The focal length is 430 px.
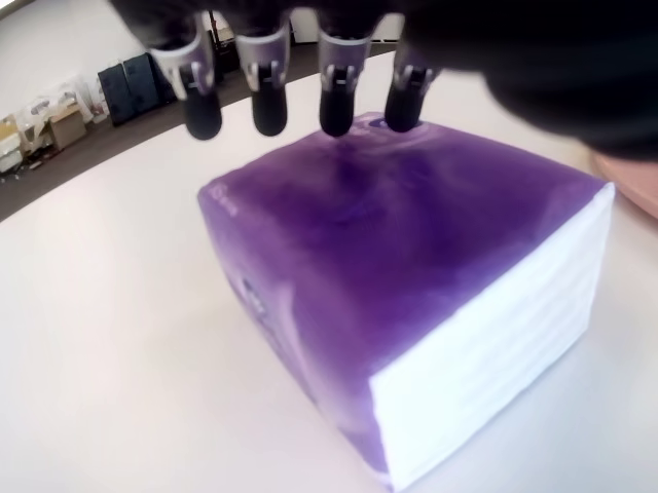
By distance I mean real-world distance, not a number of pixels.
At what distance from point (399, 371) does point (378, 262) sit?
0.087 ft

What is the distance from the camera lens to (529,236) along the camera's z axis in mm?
94

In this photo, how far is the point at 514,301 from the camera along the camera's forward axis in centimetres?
9.4

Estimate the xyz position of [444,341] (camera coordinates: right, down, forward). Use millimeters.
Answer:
(24, 19, 85)

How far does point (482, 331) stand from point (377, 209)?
0.145 feet

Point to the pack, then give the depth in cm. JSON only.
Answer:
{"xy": [411, 289], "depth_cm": 8.8}

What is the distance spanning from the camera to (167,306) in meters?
0.22

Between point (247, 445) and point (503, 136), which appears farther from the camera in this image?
point (503, 136)

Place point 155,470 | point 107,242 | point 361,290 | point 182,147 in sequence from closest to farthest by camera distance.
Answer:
point 361,290, point 155,470, point 107,242, point 182,147

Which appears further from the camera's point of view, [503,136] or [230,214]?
[503,136]

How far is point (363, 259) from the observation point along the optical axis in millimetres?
100

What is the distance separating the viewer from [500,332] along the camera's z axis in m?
0.10

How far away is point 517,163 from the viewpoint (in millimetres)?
121

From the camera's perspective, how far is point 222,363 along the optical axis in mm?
174

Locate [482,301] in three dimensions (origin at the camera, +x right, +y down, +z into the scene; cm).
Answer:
(3.3, 1.1, 8.7)

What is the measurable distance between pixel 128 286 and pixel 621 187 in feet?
0.99

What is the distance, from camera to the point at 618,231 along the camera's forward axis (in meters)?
0.18

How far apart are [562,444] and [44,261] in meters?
0.39
